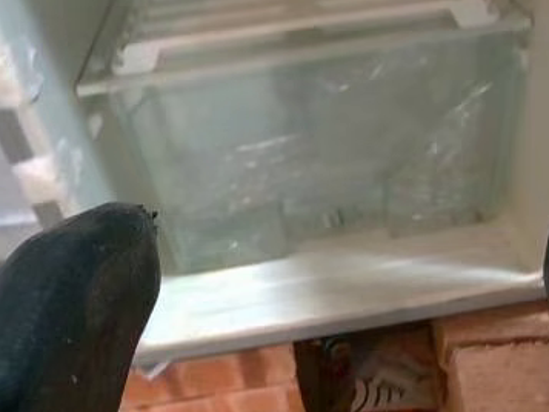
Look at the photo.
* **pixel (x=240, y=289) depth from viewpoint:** 0.622 meters.
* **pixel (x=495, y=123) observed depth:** 0.564 meters.
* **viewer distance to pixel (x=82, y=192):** 0.495 meters.
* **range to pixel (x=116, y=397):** 0.089 meters.
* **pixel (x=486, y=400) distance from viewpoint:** 0.549 meters.
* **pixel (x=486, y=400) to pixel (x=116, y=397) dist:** 0.527 meters.
